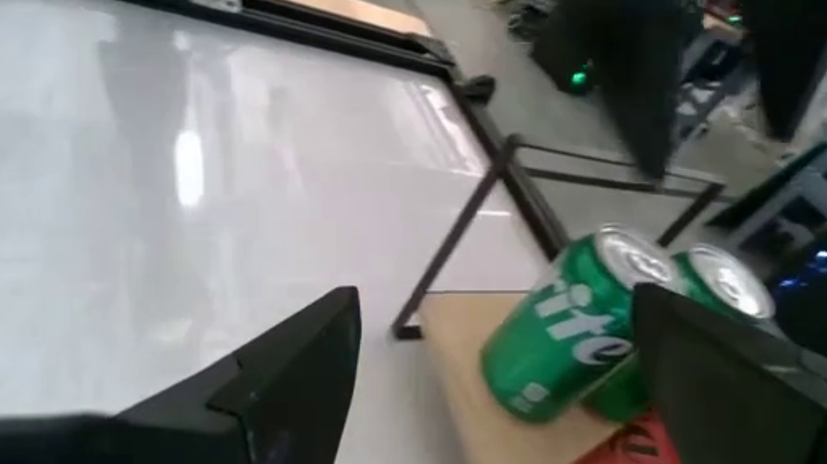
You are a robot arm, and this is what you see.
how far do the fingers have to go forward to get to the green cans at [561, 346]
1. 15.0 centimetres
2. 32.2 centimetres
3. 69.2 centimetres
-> 1
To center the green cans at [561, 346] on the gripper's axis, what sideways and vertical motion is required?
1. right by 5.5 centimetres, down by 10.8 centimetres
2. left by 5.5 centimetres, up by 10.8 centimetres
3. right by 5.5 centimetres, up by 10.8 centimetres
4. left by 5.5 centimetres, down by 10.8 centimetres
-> 1
